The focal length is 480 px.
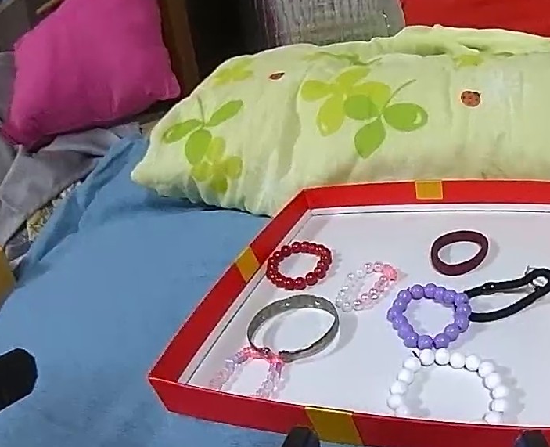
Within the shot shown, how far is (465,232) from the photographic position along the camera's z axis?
0.361m

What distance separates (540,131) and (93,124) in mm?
800

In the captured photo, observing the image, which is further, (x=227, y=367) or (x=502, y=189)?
(x=502, y=189)

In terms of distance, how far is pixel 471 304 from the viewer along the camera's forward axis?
0.295 meters

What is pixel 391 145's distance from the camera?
0.450m

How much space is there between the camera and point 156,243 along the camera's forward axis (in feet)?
1.811

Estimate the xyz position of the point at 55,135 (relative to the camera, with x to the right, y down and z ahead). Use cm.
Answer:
(-45.2, -19.0, 89.4)

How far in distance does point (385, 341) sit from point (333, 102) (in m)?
0.289

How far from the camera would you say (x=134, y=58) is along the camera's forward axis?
2.831 feet

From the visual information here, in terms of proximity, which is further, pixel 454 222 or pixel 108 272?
pixel 108 272

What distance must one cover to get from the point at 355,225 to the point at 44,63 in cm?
79.0

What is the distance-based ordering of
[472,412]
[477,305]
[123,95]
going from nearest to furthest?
[472,412]
[477,305]
[123,95]

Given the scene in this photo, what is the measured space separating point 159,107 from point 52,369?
651mm

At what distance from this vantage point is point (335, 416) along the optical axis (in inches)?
8.64

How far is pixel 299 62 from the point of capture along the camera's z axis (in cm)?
60.7

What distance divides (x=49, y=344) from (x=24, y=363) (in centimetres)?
28.3

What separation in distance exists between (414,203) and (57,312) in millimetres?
385

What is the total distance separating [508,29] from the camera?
789 millimetres

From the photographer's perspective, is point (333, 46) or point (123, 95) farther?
point (123, 95)

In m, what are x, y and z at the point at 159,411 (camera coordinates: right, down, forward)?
(-0.083, 0.119, 0.300)

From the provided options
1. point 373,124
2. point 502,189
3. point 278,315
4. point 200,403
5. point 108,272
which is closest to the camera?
point 200,403

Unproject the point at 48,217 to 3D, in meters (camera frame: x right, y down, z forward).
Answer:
(-0.375, -0.025, 0.730)

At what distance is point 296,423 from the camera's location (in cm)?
23.8
